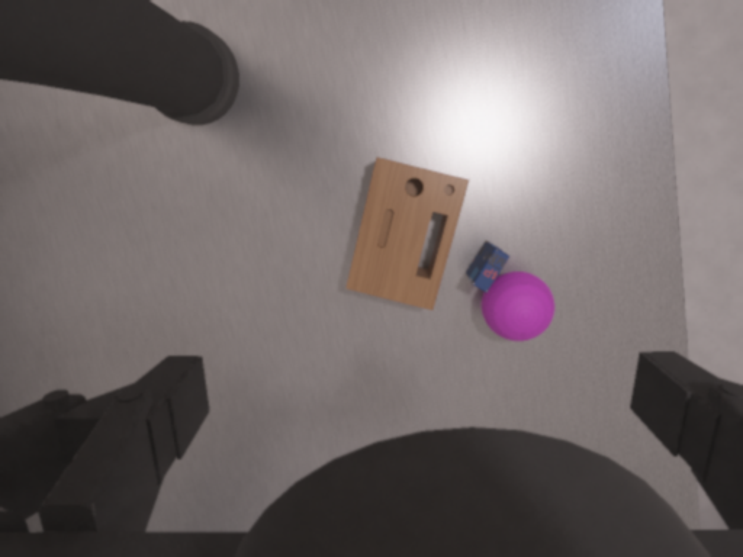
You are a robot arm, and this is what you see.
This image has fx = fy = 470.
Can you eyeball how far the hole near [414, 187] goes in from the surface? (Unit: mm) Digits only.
28
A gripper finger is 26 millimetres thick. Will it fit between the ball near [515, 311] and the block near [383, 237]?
Yes.
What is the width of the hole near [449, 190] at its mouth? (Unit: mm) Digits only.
10
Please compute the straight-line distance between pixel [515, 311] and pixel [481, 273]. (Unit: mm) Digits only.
45
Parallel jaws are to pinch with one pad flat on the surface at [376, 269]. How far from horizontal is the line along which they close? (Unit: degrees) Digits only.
90
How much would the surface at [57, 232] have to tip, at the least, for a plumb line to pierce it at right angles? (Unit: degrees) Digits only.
0
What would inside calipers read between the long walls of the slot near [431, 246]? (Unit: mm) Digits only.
14
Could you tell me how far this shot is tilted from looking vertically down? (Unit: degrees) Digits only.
13
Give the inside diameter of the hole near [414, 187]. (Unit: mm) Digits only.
17
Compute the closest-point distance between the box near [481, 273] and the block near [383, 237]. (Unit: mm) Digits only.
27
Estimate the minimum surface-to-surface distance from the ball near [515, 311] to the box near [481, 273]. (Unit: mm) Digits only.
4
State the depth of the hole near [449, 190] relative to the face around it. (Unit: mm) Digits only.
7
